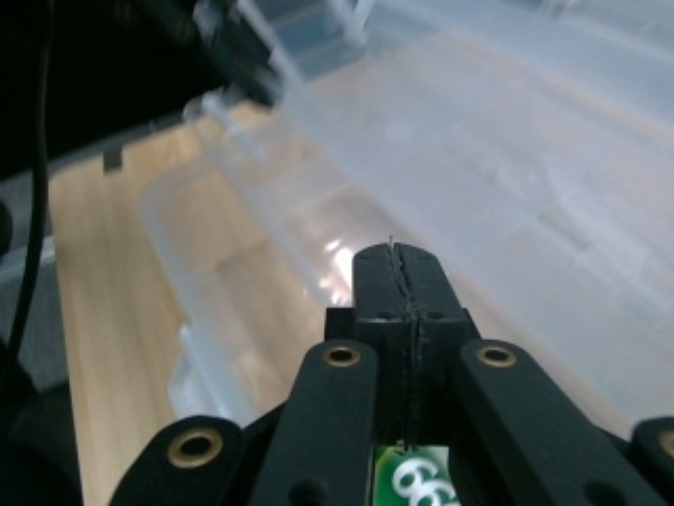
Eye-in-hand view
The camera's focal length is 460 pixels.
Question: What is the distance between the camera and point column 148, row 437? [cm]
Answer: 30.9 cm

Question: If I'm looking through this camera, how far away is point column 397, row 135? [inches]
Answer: 19.0 in

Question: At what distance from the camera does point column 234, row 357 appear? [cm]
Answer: 33.8 cm

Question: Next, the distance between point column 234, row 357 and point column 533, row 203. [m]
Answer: 0.283 m

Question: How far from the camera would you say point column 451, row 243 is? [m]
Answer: 0.380 m

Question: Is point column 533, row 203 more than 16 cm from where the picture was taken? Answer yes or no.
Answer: yes

